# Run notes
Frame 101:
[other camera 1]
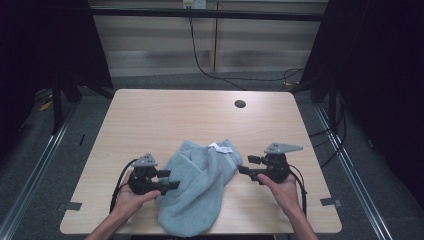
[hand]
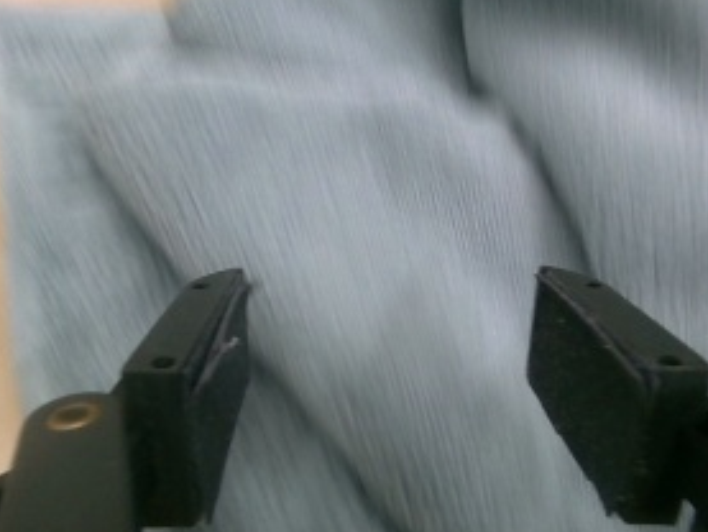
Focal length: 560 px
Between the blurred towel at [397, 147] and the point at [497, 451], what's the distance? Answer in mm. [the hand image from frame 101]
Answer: 111 mm
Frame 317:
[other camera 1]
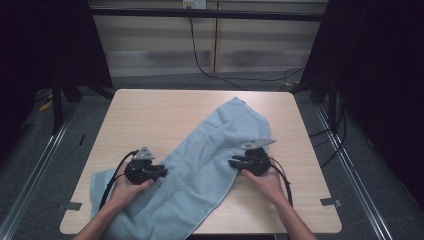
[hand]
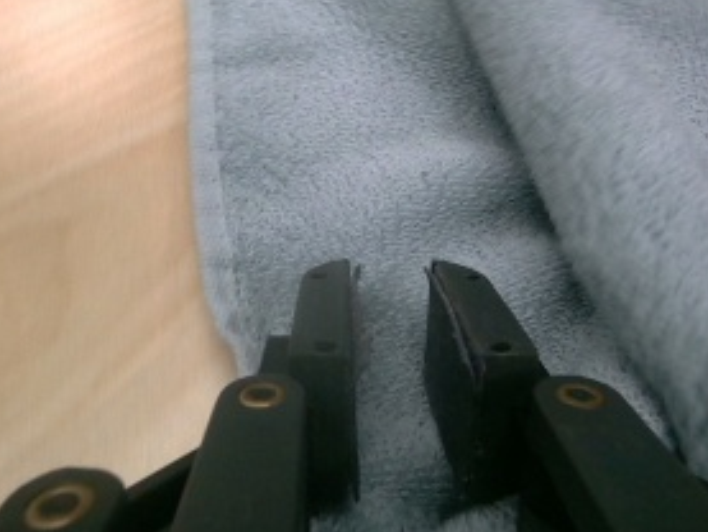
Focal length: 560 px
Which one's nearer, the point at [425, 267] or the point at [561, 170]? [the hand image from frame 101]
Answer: The point at [425, 267]
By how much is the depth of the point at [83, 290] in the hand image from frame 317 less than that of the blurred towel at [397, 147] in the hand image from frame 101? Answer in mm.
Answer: 90 mm
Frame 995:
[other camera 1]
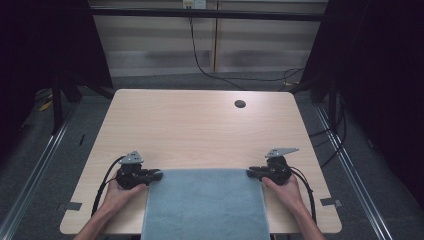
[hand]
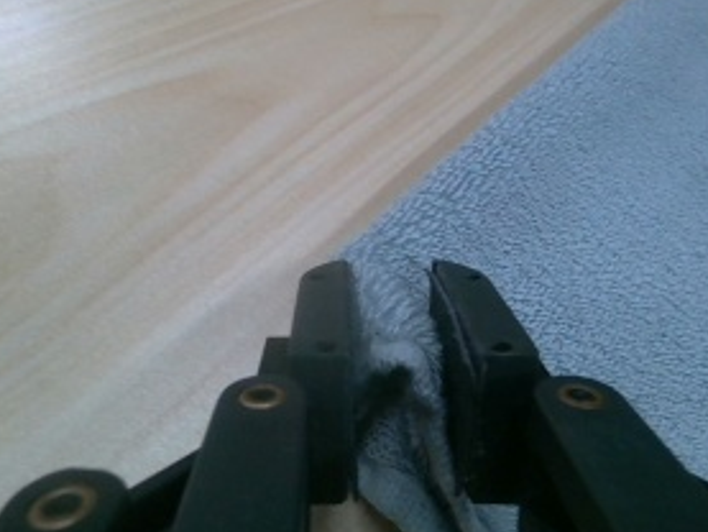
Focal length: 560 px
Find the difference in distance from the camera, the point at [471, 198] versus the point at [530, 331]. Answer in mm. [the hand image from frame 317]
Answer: 20 mm
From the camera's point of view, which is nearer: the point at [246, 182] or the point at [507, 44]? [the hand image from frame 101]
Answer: The point at [246, 182]
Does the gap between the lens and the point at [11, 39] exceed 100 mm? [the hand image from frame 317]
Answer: Yep
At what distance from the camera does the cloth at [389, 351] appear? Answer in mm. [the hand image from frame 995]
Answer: 91 mm
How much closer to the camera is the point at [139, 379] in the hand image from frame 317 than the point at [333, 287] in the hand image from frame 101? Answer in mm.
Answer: 59 mm
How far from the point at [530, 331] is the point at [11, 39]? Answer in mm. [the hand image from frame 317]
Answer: 149 mm
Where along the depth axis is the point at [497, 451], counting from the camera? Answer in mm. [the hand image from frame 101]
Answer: 157 mm
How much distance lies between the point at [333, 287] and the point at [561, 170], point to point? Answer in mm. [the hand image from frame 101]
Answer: 116 mm
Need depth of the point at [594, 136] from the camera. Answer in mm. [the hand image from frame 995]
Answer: 170 mm
